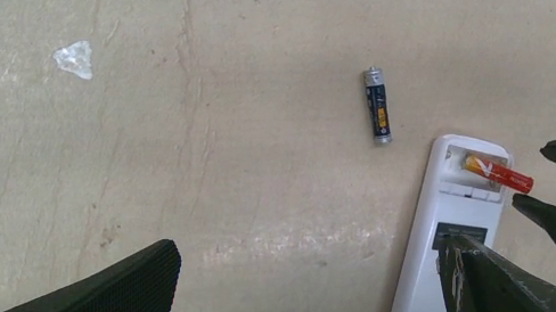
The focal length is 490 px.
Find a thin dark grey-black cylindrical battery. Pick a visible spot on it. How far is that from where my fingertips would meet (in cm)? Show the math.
Where the fingertips would meet: pixel (315, 244), depth: about 14.8 cm
Thin dark grey-black cylindrical battery: pixel (375, 90), depth: about 27.1 cm
Ahead = object depth - fingertip depth = 27.1 - 14.8 = 12.3 cm
Right of the fingertips: about 2.7 cm
Down from the fingertips: about -6.5 cm
Distance = sqrt(ahead^2 + right^2 + down^2) = sqrt(12.3^2 + 2.7^2 + (-6.5)^2) = 14.2 cm
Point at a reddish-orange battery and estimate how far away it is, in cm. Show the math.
Pixel: (480, 165)
Edge pixels: (465, 159), (531, 187)
Apparent size = sqrt((531 - 465)^2 + (187 - 159)^2) = 72 px
Physical size: about 4.3 cm
Distance from the camera = focal length * physical size / apparent size = 490 * 4.3 / 72 = 29.3 cm
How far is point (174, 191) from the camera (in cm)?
25.0
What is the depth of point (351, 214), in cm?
28.7
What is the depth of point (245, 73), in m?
0.254
